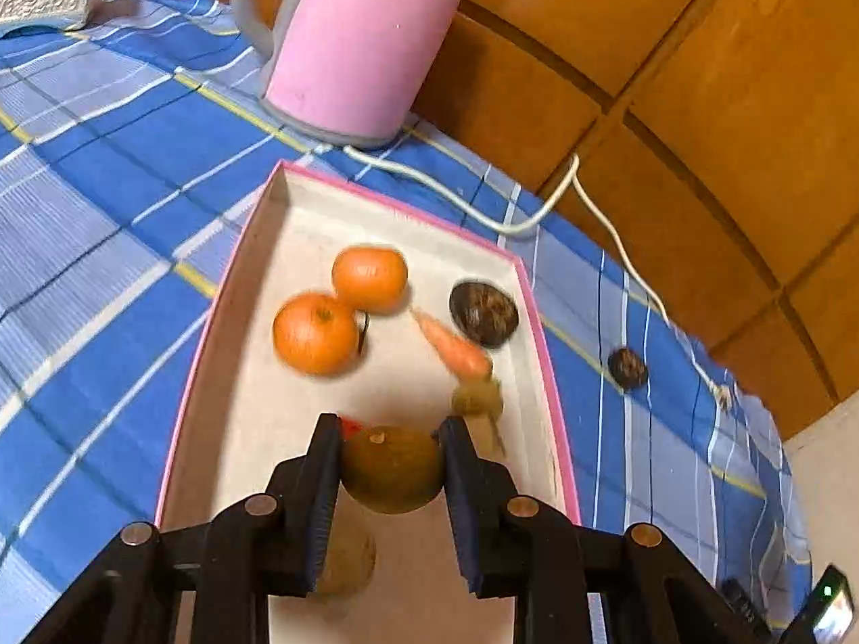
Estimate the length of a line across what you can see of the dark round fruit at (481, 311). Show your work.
Physical size ≈ 4.8 cm
Opposite edges: (451, 292), (514, 333)
Size in pixels = √((514 − 451)² + (333 − 292)²) = 75 px
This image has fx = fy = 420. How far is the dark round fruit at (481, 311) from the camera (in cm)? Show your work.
Distance from the camera = focal length × physical size / size in pixels = 420 × 4.8 / 75 = 26.9 cm
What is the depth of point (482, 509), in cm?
7.4
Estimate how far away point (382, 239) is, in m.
0.282
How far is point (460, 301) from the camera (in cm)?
26.0
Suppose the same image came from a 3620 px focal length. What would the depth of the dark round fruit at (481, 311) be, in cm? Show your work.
Distance from the camera = focal length × physical size / size in pixels = 3620 × 4.8 / 75 = 231.7 cm
